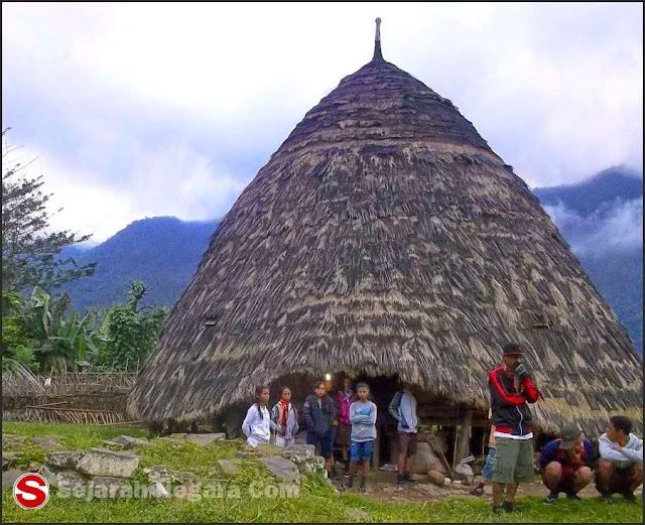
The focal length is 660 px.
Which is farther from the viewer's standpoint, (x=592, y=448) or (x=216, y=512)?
(x=592, y=448)

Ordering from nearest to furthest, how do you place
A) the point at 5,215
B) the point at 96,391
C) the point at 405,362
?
the point at 405,362 < the point at 96,391 < the point at 5,215

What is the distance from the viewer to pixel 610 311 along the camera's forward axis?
1020 cm

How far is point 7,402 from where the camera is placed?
14703 mm

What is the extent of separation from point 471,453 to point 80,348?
12761mm

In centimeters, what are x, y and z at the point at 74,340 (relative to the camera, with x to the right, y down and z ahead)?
(-681, 213, 1814)

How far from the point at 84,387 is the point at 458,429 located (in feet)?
33.1

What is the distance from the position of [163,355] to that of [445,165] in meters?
5.54

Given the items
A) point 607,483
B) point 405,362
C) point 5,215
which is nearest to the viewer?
point 607,483

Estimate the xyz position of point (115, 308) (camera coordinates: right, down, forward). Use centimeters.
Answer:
(-621, 139, 1983)

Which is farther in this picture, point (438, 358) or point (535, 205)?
point (535, 205)

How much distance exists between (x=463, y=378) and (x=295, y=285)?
2654 millimetres

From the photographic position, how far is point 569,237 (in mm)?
43125

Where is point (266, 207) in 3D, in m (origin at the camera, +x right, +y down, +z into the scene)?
(-0.94, -0.94, 11.16)

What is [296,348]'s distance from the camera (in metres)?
8.30

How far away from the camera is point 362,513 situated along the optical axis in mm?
4977

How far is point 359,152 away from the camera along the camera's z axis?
36.1 ft

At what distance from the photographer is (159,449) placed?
6109mm

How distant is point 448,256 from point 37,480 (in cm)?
613

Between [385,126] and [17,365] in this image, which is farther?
[17,365]

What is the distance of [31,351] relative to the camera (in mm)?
17266

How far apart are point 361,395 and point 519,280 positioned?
343 cm

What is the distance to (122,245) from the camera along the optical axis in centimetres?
7456
